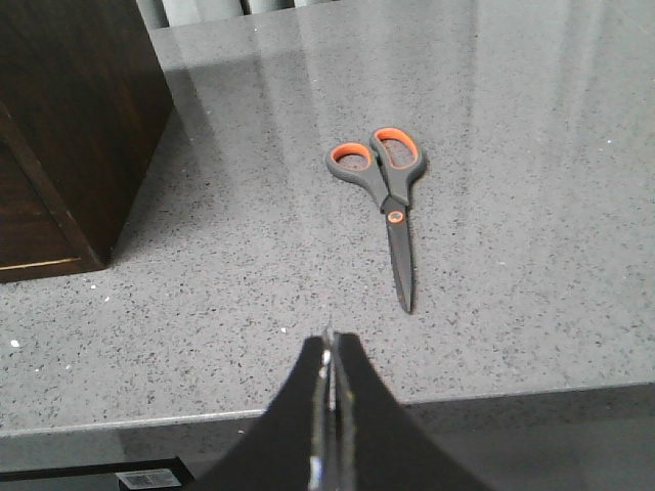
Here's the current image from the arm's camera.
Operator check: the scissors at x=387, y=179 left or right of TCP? The scissors at x=387, y=179? right.
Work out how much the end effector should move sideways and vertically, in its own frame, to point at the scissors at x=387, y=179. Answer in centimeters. It's 4.7 cm to the right and 2.6 cm down.
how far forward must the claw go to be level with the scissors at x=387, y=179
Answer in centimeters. That'd be 28.2 cm.
